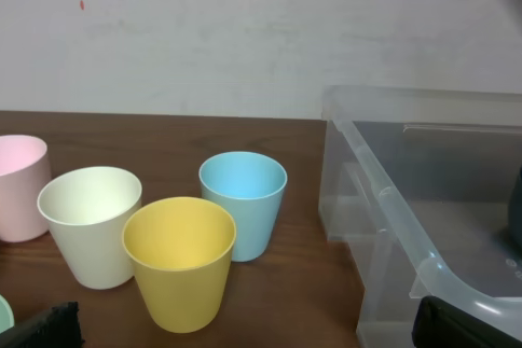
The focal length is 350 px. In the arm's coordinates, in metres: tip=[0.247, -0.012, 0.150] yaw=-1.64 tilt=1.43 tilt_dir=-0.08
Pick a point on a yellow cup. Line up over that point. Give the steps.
Yellow cup: pixel (179, 232)
Where the gripper would land: below the picture
Error right in the picture ≈ -0.041 m
Error up in the picture ≈ 0.154 m
Picture right, in the arm's axes = (cos(yaw), sin(yaw)) = (cos(-1.64), sin(-1.64)) = (-0.069, -0.998)
Picture up, in the arm's axes = (-sin(yaw), cos(yaw)) = (0.998, -0.069)
Move = error right × picture right + error up × picture up = -0.041 × (-0.069, -0.998) + 0.154 × (0.998, -0.069) = (0.157, 0.030) m
New position = tip + move = (0.247, -0.012) + (0.157, 0.030) = (0.404, 0.018) m
Length of the move = √(0.157² + 0.030²) = 0.160 m
Lined up before the move (within 0.02 m)? 0.160 ≥ 0.02, so no
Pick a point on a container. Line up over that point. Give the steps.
Container: pixel (428, 148)
Where the gripper would land: below the picture
Error right in the picture ≈ 0.207 m
Error up in the picture ≈ 0.279 m
Picture right, in the arm's axes = (cos(yaw), sin(yaw)) = (cos(-1.64), sin(-1.64)) = (-0.069, -0.998)
Picture up, in the arm's axes = (-sin(yaw), cos(yaw)) = (0.998, -0.069)
Move = error right × picture right + error up × picture up = 0.207 × (-0.069, -0.998) + 0.279 × (0.998, -0.069) = (0.264, -0.226) m
New position = tip + move = (0.247, -0.012) + (0.264, -0.226) = (0.511, -0.238) m
Length of the move = √(0.264² + (-0.226)²) = 0.348 m
Lined up before the move (within 0.02 m)? 0.348 ≥ 0.02, so no
